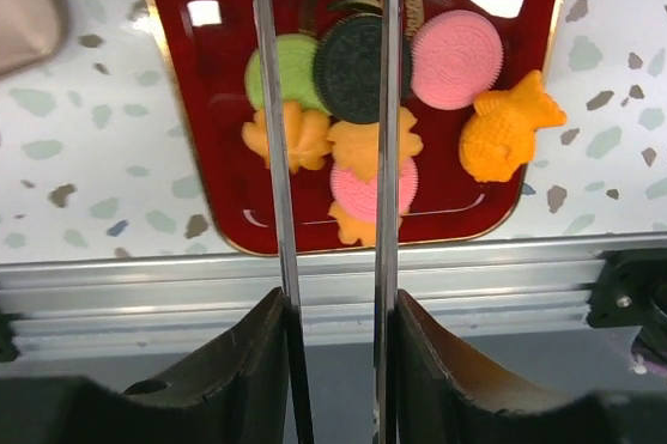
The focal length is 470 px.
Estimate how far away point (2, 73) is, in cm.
21.4
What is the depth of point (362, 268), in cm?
31.1
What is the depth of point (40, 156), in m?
0.24
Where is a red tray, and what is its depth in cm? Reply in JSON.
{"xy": [454, 207], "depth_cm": 27.8}
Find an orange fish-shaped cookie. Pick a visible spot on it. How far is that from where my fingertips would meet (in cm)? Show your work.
Where the fingertips would meet: at (341, 301), depth ≈ 14.9 cm
Orange fish-shaped cookie: at (497, 141), depth ≈ 22.8 cm
Ahead = object depth - fingertip depth = 22.8 - 14.9 = 7.9 cm
Right of the fingertips ≈ 7.5 cm
Down from the fingertips ≈ -6.8 cm
Straight-line distance = √(ahead² + right² + down²) = √(7.9² + 7.5² + (-6.8)²) = 12.8 cm
